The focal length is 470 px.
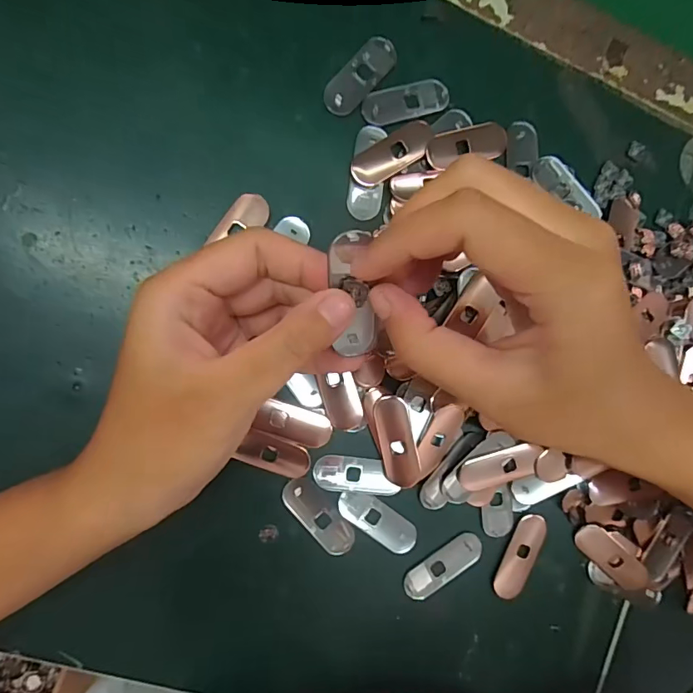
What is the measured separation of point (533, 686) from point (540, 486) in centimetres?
12.1

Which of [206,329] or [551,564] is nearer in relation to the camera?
[206,329]

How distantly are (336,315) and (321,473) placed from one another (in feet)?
0.384

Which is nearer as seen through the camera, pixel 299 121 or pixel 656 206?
pixel 299 121

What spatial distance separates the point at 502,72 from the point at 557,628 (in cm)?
32.7

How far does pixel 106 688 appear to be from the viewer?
0.854 ft

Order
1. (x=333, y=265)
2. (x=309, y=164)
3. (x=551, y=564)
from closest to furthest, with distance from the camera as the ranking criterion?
(x=333, y=265)
(x=309, y=164)
(x=551, y=564)

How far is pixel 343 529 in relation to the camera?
0.844 ft

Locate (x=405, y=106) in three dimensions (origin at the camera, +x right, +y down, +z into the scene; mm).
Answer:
(32, -132, 260)

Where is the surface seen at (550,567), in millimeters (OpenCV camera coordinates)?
(121, 131, 280)

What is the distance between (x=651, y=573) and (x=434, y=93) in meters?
0.308

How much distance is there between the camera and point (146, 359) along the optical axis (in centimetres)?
16.1

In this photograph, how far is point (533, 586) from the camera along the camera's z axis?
277 millimetres

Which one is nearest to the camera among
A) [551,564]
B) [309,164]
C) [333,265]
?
[333,265]

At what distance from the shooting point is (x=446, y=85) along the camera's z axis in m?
0.263

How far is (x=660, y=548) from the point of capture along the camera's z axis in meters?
0.282

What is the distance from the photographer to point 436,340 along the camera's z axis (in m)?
0.162

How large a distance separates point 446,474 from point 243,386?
153mm

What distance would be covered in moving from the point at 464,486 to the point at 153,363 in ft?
0.606

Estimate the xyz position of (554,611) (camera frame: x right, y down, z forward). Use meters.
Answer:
(0.125, 0.159, 0.282)

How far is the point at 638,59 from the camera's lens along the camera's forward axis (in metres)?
0.287

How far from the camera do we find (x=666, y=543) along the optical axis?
0.925ft

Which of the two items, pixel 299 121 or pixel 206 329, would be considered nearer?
pixel 206 329
